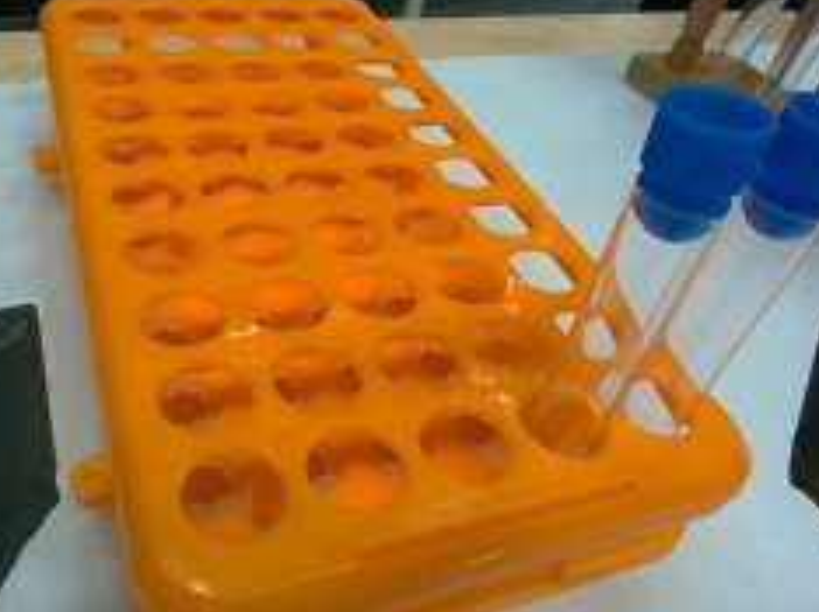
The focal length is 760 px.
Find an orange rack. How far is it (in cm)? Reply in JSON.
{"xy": [337, 274], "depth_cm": 17.8}
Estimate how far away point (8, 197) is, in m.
0.26
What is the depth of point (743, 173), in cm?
10.7
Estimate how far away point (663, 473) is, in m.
0.15
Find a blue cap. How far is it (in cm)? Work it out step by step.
Pixel: (712, 127)
Edges: (675, 238), (725, 89)
Size in the image = √((725 - 675)² + (238 - 89)²) = 157 px
Physical size ≈ 2.3 cm
Distance = focal length × physical size / size in the image = 760 × 2.3 / 157 = 11.1 cm
